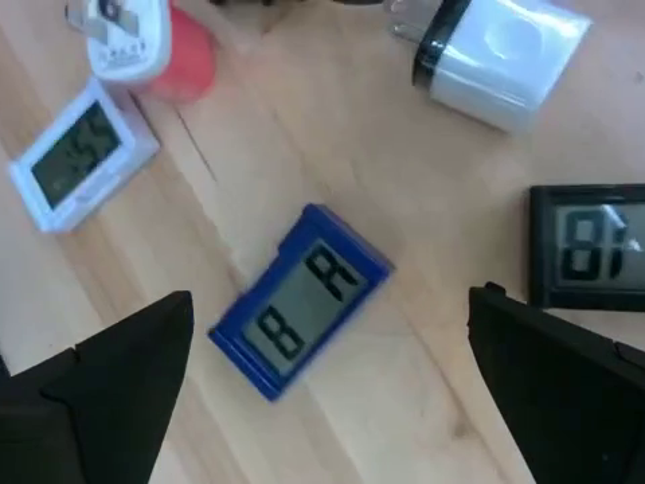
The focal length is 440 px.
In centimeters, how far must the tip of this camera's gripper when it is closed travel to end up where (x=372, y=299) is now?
5.3

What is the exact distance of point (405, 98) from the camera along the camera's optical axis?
0.152 metres

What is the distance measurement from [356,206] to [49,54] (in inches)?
6.24

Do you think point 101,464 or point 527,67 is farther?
point 527,67

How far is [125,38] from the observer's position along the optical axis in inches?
5.47

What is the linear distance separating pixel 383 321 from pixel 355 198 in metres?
0.045

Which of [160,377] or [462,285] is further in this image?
[462,285]

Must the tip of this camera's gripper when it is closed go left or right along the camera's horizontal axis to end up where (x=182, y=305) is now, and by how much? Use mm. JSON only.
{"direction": "left", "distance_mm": 36}

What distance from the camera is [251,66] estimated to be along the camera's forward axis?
0.166 m

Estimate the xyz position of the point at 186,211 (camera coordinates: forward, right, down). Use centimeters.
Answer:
(17.9, -5.6, -1.2)

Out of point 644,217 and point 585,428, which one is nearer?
point 585,428

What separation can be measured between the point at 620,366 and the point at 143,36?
14.9 centimetres

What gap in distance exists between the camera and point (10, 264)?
0.211 meters

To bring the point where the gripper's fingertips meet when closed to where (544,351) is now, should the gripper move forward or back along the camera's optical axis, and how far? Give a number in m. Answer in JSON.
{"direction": "back", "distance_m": 0.028}

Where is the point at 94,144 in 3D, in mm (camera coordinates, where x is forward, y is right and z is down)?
(175, -93, -40)

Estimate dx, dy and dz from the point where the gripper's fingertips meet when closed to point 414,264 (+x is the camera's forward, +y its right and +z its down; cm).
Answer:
(4.6, 2.7, -1.1)

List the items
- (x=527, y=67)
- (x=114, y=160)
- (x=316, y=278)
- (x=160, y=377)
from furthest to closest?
(x=114, y=160) > (x=316, y=278) > (x=527, y=67) > (x=160, y=377)

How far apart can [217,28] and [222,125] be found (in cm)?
3.7

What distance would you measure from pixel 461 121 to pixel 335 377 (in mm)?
101

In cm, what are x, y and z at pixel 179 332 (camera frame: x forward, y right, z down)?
(9.6, -3.1, 2.0)

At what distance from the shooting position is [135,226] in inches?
7.37

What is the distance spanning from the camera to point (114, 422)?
0.225ft

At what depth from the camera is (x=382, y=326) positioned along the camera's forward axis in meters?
0.161

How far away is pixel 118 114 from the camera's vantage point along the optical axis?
16.7 cm

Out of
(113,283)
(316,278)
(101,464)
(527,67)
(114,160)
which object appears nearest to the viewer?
(101,464)

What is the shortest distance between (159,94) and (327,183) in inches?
2.82

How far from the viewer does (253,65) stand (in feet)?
0.544
